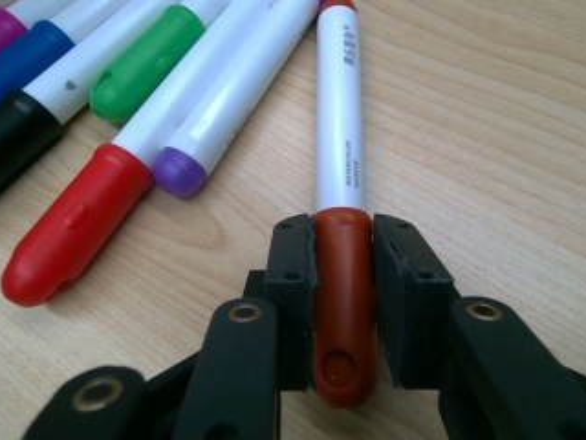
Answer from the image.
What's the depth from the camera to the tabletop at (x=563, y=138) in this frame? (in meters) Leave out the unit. 0.13
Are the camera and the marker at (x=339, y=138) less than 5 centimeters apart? No
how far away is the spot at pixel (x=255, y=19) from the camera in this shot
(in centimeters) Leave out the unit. 14
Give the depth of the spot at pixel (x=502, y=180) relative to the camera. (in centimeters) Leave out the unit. 12
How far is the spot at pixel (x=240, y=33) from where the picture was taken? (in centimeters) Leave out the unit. 14
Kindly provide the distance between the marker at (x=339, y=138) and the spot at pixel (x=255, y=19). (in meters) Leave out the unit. 0.06
